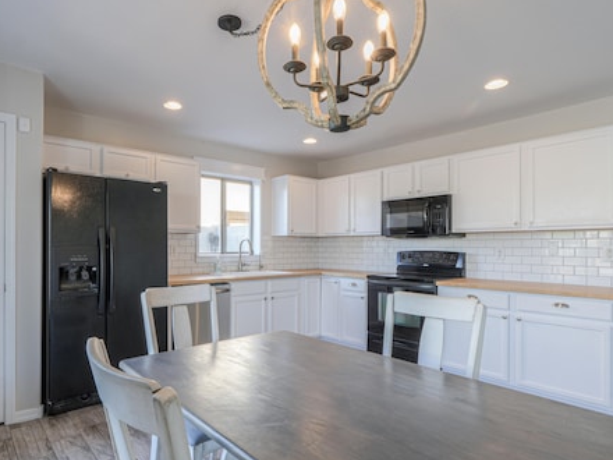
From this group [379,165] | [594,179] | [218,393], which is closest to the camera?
[218,393]

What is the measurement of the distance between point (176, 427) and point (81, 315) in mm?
2578

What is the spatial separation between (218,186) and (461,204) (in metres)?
2.68

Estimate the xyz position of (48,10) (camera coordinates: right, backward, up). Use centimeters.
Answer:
(-135, -200, 114)

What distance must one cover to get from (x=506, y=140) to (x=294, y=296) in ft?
8.68

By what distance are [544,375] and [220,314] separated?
8.83 ft

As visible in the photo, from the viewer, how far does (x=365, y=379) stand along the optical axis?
140 centimetres

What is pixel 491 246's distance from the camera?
13.6 ft

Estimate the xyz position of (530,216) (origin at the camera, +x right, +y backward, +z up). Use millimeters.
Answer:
(1878, -3673, 101)

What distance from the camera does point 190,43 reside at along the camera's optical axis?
2.39m

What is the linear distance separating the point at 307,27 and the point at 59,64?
5.50 feet

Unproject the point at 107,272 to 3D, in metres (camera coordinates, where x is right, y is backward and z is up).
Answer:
(-1.50, -2.86, -0.32)

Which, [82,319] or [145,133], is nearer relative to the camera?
[82,319]

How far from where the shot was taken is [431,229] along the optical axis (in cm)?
421

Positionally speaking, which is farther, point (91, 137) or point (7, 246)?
point (91, 137)

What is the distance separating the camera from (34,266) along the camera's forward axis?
8.46 ft

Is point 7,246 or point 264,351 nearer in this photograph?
point 264,351

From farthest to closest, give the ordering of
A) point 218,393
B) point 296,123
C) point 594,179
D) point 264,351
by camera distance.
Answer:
point 296,123 → point 594,179 → point 264,351 → point 218,393

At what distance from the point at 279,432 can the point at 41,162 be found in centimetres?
265

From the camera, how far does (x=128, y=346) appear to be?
2.94 metres

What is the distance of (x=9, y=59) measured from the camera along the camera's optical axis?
2460 mm

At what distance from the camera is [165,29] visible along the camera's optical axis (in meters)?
2.24

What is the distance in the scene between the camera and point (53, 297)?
2.61 m
